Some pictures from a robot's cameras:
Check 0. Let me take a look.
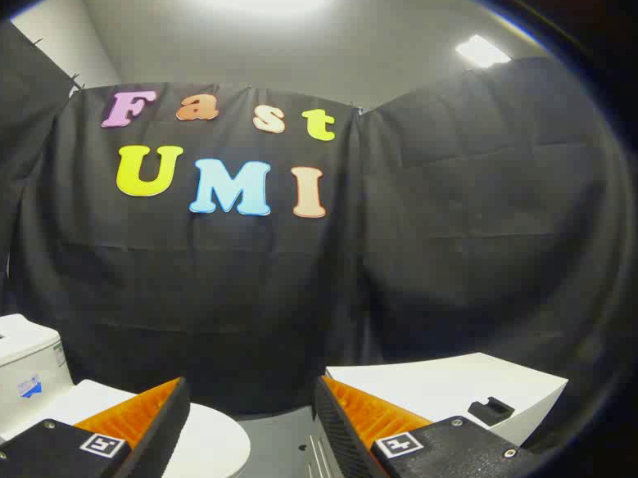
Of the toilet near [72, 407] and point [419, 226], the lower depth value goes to the toilet near [72, 407].
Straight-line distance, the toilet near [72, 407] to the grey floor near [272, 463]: 780mm.
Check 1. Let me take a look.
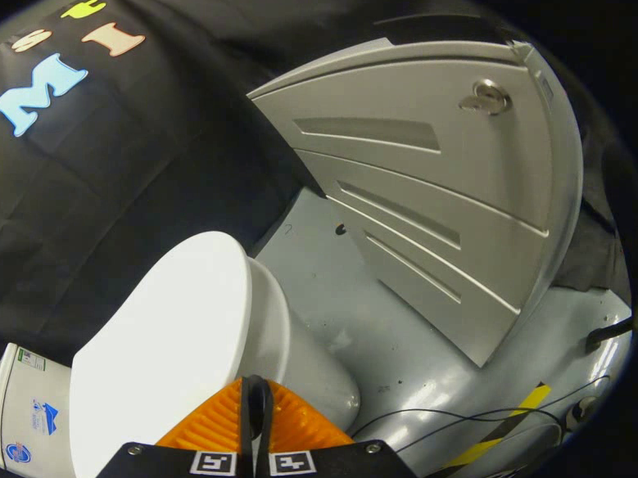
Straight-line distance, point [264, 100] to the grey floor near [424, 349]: 585mm.
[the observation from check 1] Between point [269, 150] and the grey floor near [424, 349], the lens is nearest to the grey floor near [424, 349].
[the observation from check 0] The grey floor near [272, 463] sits 647mm from the camera.
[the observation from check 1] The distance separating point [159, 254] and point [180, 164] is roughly 402mm.
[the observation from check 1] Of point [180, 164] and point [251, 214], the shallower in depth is point [180, 164].
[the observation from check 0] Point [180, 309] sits 968mm from the camera.
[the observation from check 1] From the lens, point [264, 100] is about 298mm away.
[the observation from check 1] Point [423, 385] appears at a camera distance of 441mm.
